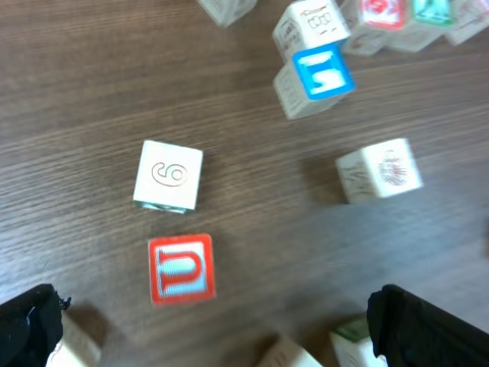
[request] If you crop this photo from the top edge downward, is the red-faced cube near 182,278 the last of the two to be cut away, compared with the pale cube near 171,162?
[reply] yes
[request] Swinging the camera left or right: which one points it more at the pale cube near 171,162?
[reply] left
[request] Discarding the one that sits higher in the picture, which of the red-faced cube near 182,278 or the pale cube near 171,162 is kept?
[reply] the red-faced cube
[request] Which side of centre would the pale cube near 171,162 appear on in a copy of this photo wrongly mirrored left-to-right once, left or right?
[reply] right
